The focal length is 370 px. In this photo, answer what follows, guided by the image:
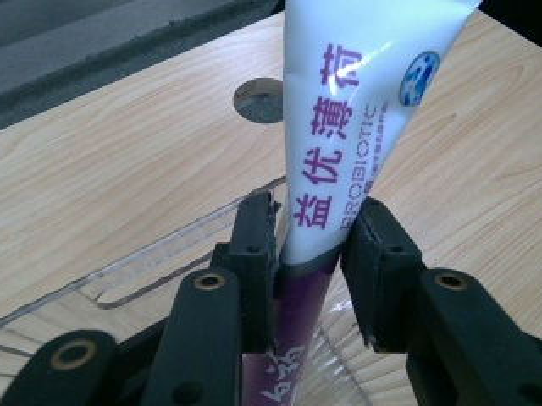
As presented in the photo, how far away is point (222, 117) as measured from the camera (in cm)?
27.7

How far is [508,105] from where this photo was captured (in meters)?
0.295

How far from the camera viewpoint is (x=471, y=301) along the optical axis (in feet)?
0.216

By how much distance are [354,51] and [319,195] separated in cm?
3.0

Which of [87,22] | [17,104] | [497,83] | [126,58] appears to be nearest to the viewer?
[497,83]

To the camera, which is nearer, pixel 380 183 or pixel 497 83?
pixel 380 183

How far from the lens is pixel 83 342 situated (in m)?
0.058

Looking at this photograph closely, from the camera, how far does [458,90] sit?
30.2 centimetres

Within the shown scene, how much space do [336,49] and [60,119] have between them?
0.861 ft

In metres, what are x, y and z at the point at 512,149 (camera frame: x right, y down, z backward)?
(0.180, -0.040, -0.272)

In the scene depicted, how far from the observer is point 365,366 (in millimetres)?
193

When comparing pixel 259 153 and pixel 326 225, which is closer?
pixel 326 225

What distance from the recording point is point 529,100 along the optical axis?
0.982 feet

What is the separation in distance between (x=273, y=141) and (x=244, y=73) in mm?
74

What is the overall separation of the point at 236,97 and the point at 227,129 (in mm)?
34

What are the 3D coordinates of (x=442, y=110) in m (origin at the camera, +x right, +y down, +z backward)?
(0.136, -0.073, -0.290)

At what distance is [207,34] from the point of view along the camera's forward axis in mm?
1285
